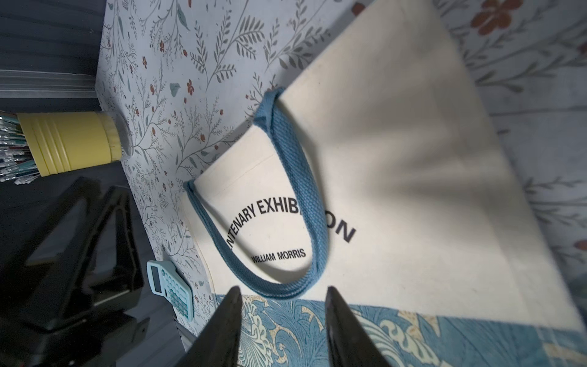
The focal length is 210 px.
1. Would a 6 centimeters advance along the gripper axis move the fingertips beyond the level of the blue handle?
no
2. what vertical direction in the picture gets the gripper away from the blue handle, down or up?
down
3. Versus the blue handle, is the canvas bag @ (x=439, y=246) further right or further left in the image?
right
